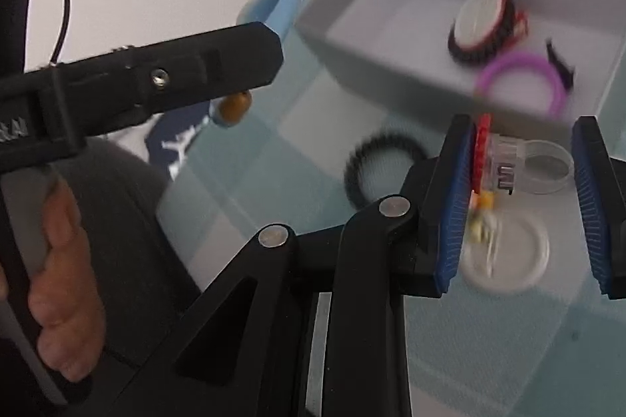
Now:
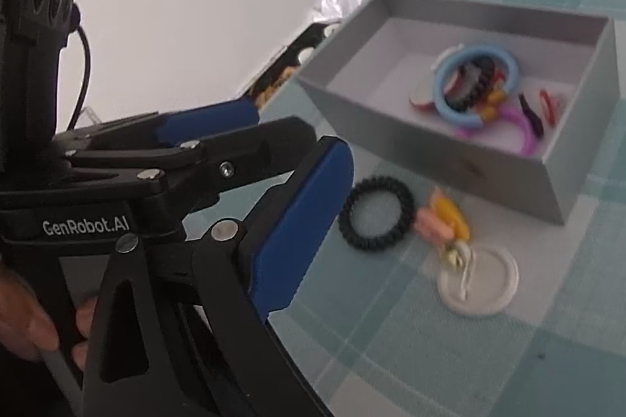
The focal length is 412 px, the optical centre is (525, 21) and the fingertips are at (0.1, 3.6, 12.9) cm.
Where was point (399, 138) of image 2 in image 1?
[408, 89]
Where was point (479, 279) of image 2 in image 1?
[505, 253]
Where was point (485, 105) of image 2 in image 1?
[508, 53]
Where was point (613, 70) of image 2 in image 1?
out of view
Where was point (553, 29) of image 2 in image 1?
out of view
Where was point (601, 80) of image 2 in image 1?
out of view
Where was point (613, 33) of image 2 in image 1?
out of view
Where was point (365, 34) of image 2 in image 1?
out of view
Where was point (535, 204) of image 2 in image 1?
[565, 166]
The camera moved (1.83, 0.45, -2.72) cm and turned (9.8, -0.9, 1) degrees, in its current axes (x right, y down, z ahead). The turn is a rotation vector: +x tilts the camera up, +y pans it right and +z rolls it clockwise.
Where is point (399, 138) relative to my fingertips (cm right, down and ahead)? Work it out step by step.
Match in image 1: (408, 89)
Lens distortion: too large to triangulate
Estimated depth ~ 20.6 cm
Right of the camera ~ -6.8 cm
Down from the camera ~ 6.3 cm
From the fingertips = (right, down, depth) - fingertips = (-6.8, 6.3, 20.6) - (0.1, 3.6, 12.9) = (-6.9, 2.7, 7.7) cm
Between the fingers? no
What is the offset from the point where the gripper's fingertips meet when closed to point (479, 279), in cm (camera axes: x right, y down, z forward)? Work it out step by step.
Match in image 1: (505, 253)
Lens distortion: too large to triangulate
Estimated depth ~ 17.2 cm
Right of the camera ~ -2.3 cm
Down from the camera ~ 12.7 cm
From the fingertips = (right, down, depth) - fingertips = (-2.3, 12.7, 17.2) - (0.1, 3.6, 12.9) = (-2.4, 9.1, 4.3) cm
Between the fingers? no
